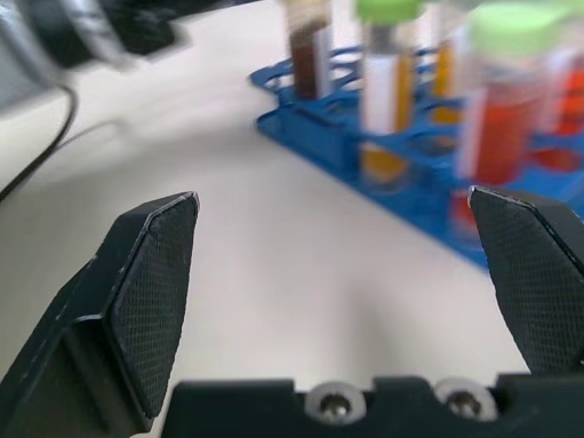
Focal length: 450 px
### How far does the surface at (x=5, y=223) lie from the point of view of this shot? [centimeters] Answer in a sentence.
The surface at (x=5, y=223) appears at a camera distance of 28.7 centimeters.

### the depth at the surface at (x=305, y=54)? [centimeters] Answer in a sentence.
The z-distance from the camera to the surface at (x=305, y=54) is 29.1 centimeters.

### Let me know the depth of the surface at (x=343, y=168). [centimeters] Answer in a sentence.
The surface at (x=343, y=168) lies at roughly 28.4 centimeters from the camera.

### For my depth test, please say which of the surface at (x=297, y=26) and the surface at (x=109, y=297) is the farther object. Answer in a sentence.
Given the surface at (x=297, y=26) and the surface at (x=109, y=297), the farther one from the lens is the surface at (x=297, y=26).

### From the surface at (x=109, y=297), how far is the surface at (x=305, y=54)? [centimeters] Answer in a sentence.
The distance separating the surface at (x=109, y=297) and the surface at (x=305, y=54) is roughly 25.9 centimeters.

